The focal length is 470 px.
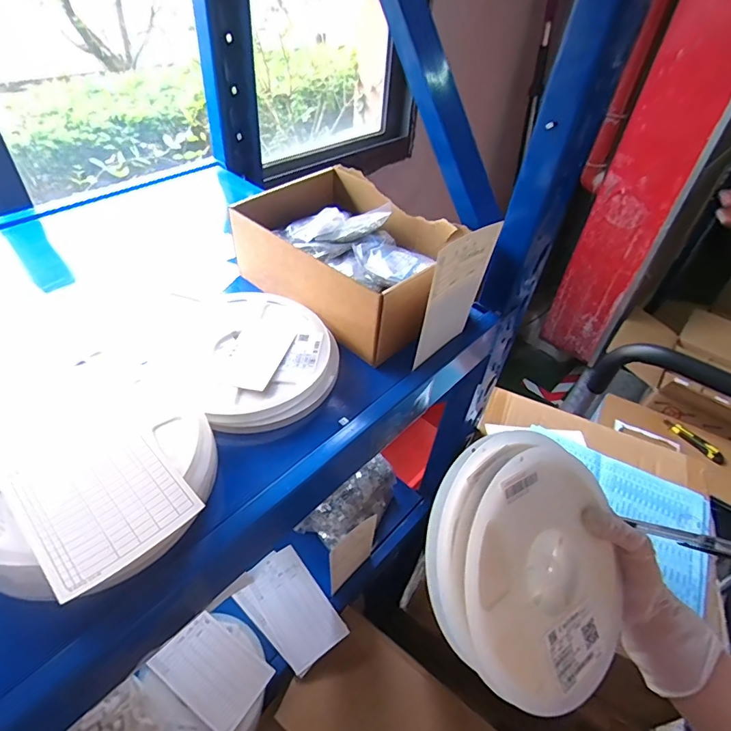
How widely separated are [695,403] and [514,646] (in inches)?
63.41

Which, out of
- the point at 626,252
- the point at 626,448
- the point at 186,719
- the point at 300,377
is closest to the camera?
the point at 300,377

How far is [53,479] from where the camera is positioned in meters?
0.33

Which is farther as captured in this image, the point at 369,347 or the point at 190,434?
the point at 369,347

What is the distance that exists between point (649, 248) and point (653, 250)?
1.12 inches

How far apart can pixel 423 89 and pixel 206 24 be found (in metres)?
0.40

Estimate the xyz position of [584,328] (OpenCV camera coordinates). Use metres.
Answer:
(0.914, -0.153, 1.944)

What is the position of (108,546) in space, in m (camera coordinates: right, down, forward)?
(-0.168, 0.118, 0.304)

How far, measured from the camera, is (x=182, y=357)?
0.46 m

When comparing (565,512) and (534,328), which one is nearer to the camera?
(565,512)

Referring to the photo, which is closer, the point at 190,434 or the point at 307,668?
the point at 190,434

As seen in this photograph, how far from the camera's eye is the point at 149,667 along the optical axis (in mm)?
657

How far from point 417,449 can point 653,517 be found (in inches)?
43.70

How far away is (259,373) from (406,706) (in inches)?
22.41

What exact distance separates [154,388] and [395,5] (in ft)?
1.57

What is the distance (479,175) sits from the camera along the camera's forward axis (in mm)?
549

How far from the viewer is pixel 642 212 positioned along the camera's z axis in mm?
1598

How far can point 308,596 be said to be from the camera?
0.75 metres

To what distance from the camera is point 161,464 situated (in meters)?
0.35

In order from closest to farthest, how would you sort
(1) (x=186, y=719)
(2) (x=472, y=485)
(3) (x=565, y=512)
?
1. (2) (x=472, y=485)
2. (3) (x=565, y=512)
3. (1) (x=186, y=719)

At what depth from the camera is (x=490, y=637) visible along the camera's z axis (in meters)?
0.29

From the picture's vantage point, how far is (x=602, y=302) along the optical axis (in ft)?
6.21

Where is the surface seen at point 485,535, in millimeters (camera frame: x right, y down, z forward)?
(79, 113, 307)
